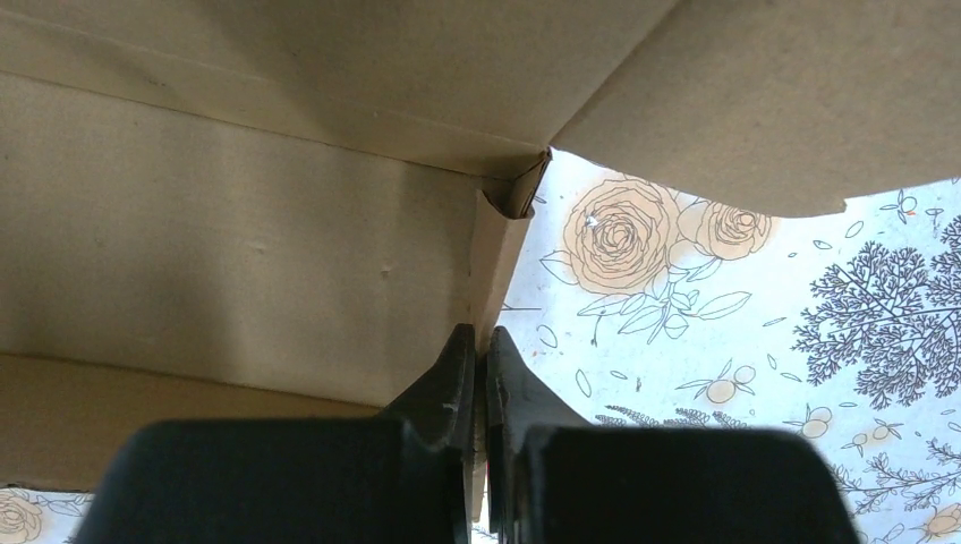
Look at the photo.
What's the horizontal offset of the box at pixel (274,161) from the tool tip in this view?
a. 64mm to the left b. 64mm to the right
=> a
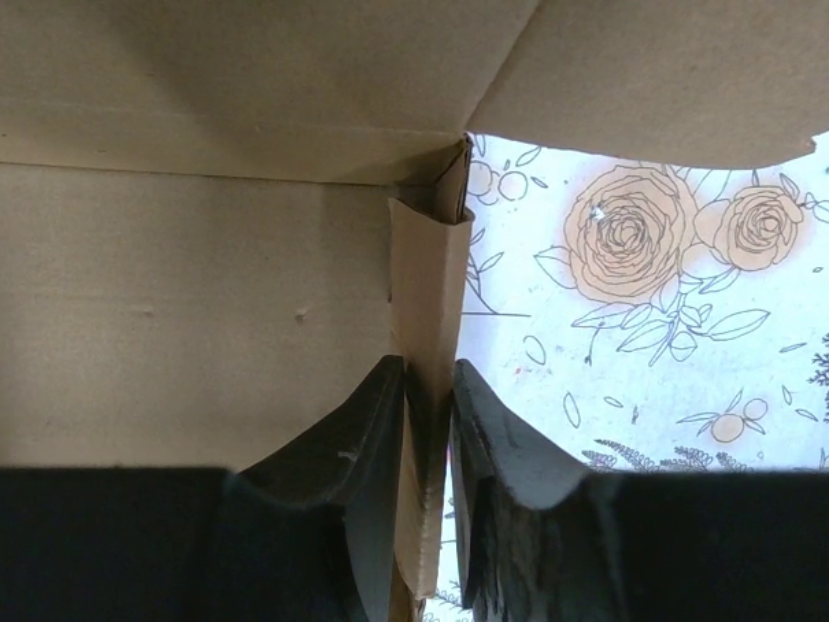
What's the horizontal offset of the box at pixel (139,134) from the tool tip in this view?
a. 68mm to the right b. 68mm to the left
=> b
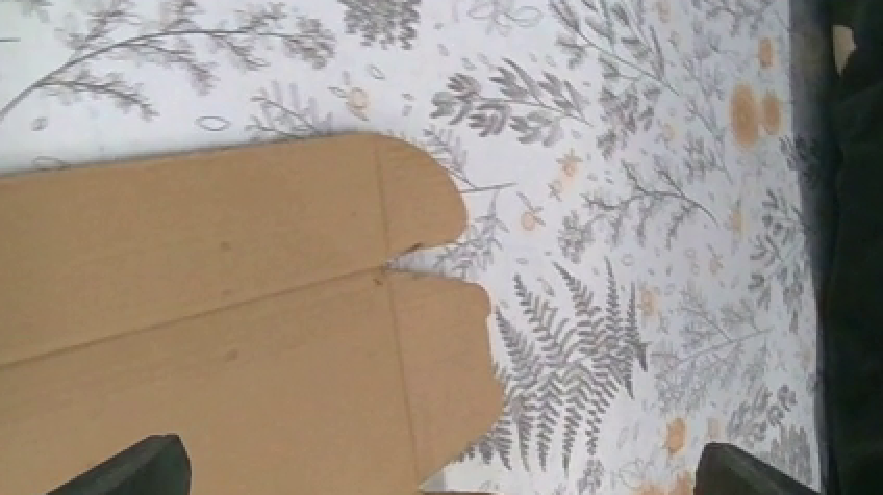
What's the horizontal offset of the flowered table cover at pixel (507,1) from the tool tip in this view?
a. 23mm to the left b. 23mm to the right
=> b
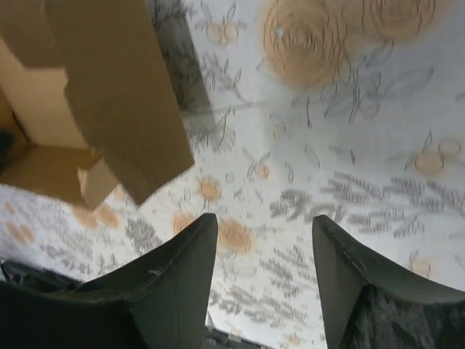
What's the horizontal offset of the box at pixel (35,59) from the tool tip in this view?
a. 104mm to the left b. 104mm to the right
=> a
